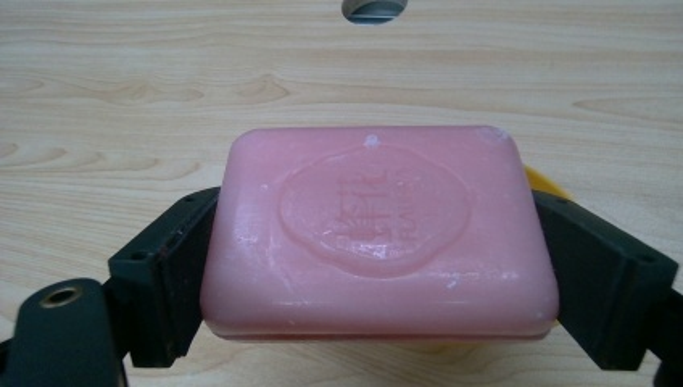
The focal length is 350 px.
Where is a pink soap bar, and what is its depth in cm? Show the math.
Position in the image: (377, 244)
Edge pixels: (213, 233), (542, 233)
Size in pixels = 542 - 213 = 329 px
Actual size ≈ 7.2 cm
Depth = focal length × actual size / size in pixels = 350 × 7.2 / 329 = 7.7 cm
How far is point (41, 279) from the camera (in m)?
0.212
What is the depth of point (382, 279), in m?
0.070
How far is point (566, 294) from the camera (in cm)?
7.5
